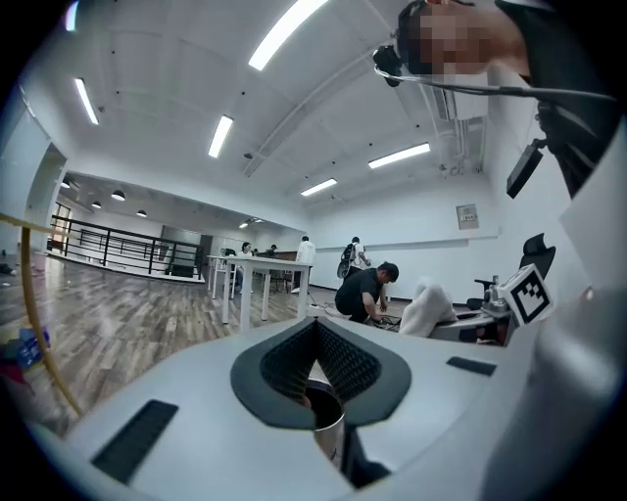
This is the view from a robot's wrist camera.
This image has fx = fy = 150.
Give the depth of the surface at (181,271) relative to the camera. In metres, please.
3.76 meters
How far off is the surface at (427,252) from the surface at (336,260), in metres?
2.78 meters
What is the distance between the camera and the surface at (369,285), in metres?
1.51 meters
Compute the depth of the surface at (413,198) in camera coordinates. In metres, please.
3.29 meters
If you measured from the camera, would the surface at (336,260) or the surface at (352,131) be closer?
the surface at (352,131)
Estimate the camera's range to the surface at (224,197). In metres, please.
3.74 meters
